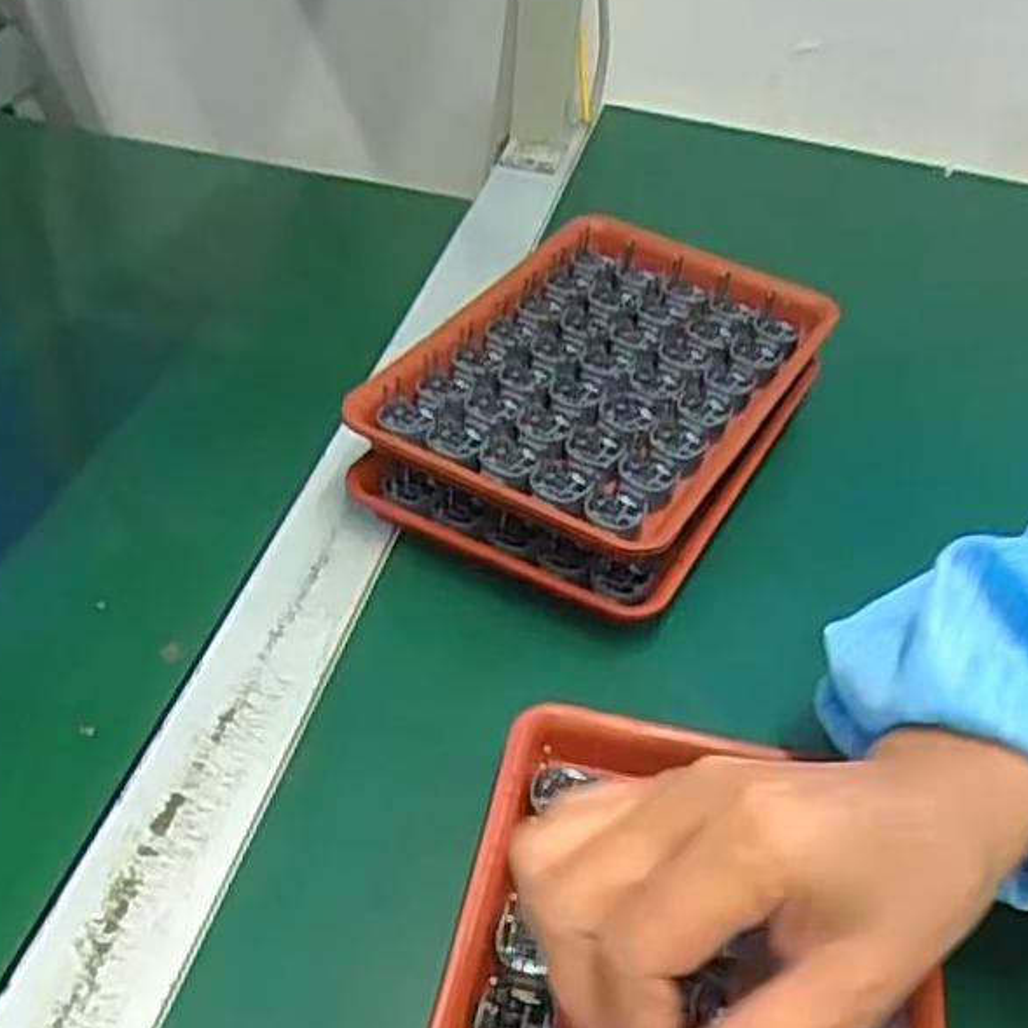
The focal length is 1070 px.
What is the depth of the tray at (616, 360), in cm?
51.9
